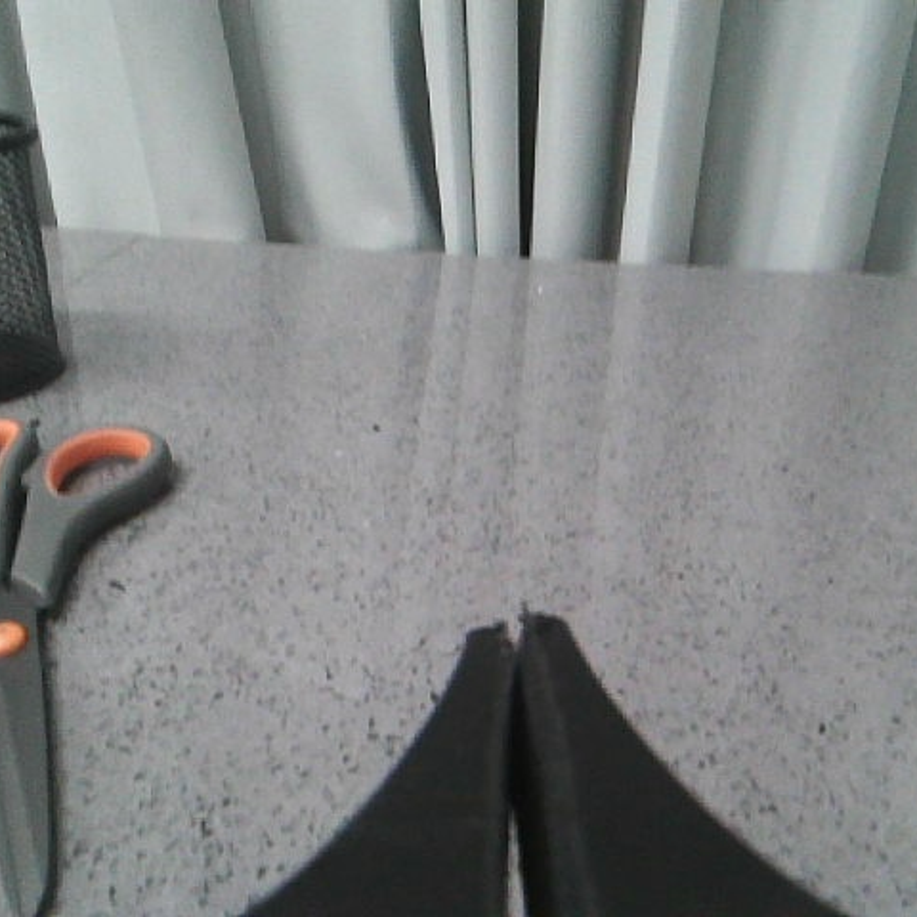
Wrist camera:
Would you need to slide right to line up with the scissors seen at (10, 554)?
No
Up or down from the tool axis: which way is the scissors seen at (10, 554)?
down
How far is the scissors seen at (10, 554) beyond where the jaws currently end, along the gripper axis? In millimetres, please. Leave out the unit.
139
